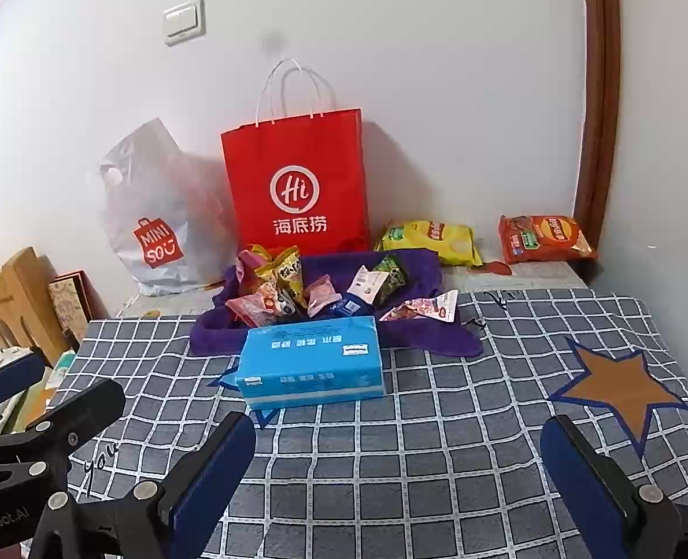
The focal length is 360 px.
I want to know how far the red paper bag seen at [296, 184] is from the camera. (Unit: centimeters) I'd estimate 57.8 cm.
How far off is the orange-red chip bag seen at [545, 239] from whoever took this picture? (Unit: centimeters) That's 60.4 cm.
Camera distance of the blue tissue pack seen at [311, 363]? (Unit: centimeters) 35.8 cm, roughly.
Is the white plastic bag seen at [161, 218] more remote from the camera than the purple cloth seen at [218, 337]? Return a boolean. true
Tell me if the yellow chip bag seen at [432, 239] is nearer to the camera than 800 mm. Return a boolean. true
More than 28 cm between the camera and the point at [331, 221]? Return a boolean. true
